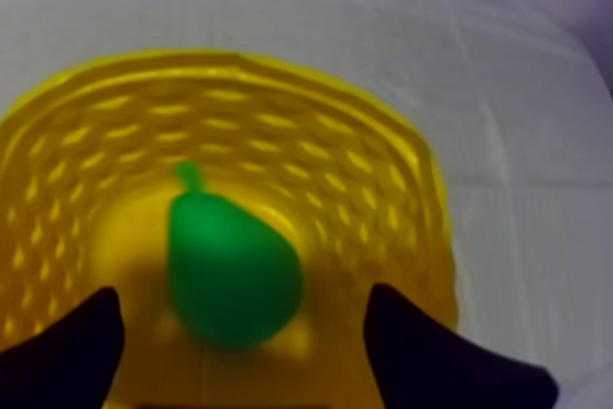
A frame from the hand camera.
Q: Should someone behind the camera, looking the same way, grab the yellow basket near <209, 67> with their right or left hand if they want to reach across their body?
A: right
Q: Suppose the picture is shown in a mirror. Does the yellow basket near <209, 67> then appear on the right?
A: yes
